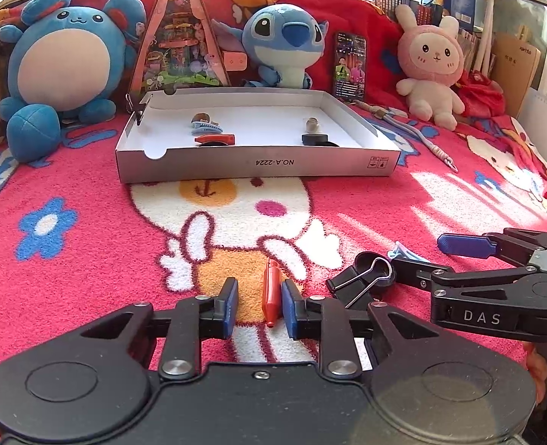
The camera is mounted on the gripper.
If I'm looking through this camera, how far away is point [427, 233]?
Roughly 24.6 cm from the viewpoint.
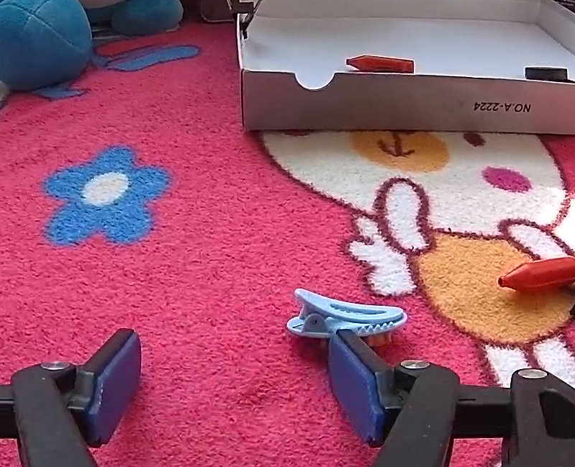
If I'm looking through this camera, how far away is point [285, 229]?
Roughly 22.7 cm from the viewpoint.
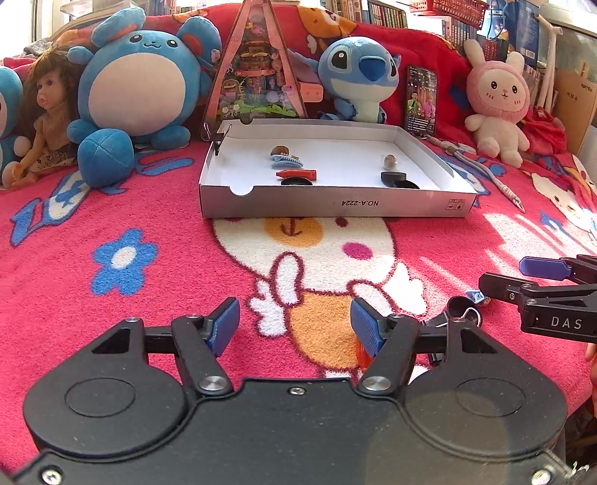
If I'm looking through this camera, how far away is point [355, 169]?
Roughly 35.7 cm from the viewpoint.
